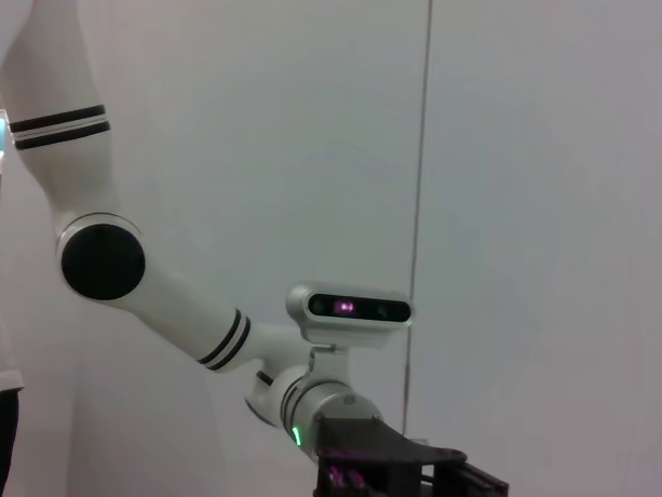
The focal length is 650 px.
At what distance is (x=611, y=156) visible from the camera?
0.788 meters

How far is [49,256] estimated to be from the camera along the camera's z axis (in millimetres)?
767

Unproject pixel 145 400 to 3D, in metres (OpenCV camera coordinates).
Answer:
(-0.212, 0.174, 0.758)

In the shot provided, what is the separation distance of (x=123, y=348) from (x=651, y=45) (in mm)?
723

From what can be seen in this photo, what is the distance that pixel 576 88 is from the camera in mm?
783

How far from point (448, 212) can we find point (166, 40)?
37.9 centimetres

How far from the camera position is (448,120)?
771mm

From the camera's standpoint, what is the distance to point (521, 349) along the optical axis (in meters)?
0.787

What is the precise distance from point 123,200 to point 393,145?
31.5 cm

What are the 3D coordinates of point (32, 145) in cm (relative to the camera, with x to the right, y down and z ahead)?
(-22.4, -7.8, 50.1)

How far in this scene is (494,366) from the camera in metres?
0.789

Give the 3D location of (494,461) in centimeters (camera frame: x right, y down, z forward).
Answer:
(19.6, 25.6, 78.9)

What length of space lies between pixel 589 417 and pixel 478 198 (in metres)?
0.299

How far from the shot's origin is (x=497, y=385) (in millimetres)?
789

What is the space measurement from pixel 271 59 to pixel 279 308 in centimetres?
28.8

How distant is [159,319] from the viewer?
547mm

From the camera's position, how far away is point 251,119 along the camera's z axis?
0.754 meters

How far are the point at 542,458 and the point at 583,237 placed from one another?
0.272m
